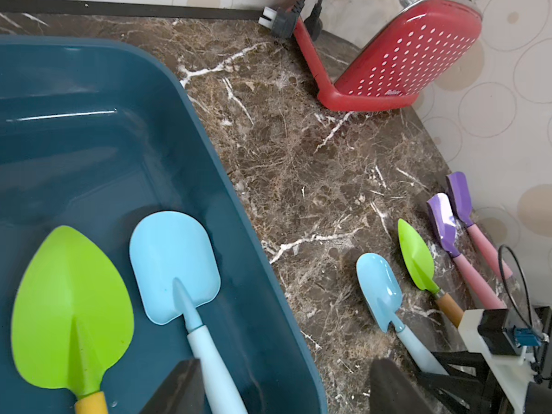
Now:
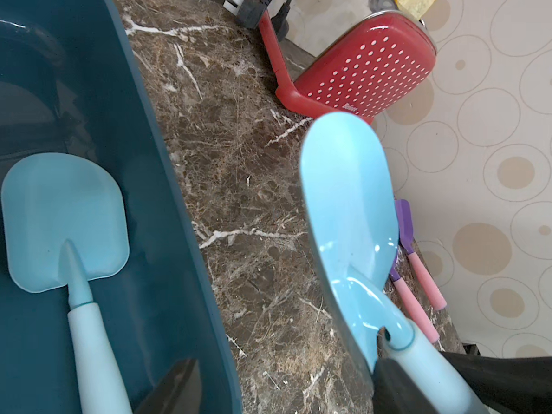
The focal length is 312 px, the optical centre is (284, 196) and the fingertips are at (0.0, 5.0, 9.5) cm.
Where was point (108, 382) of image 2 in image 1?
[224, 383]
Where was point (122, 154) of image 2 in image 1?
[202, 203]
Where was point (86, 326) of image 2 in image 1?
[201, 345]
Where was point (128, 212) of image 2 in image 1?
[214, 248]
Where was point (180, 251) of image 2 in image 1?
[258, 272]
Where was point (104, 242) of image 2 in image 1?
[201, 275]
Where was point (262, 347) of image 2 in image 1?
[333, 339]
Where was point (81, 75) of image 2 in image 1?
[161, 139]
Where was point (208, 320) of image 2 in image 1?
[288, 326]
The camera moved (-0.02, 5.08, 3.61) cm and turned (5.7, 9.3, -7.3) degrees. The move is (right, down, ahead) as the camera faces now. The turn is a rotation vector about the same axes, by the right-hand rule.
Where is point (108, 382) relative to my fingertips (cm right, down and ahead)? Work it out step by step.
In image 1: (224, 383)
Lens distortion: small, but non-square pixels can throw off triangulation
Depth ~ 18.5 cm
Right of the camera ~ -10.4 cm
Down from the camera ~ 10.3 cm
Offset = (right, down, depth) - fingertips = (-10.4, 10.3, 18.5) - (0.0, 5.0, 9.5) = (-10.4, 5.3, 9.0) cm
Between the fingers? no
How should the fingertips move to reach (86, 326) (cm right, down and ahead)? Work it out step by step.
In image 1: (201, 345)
Lens distortion: small, but non-square pixels can throw off triangulation
Depth ~ 19.3 cm
Right of the camera ~ -12.3 cm
Down from the camera ~ 7.6 cm
Offset = (right, down, depth) - fingertips = (-12.3, 7.6, 19.3) - (0.0, 5.0, 9.5) = (-12.3, 2.6, 9.8) cm
Between the fingers? no
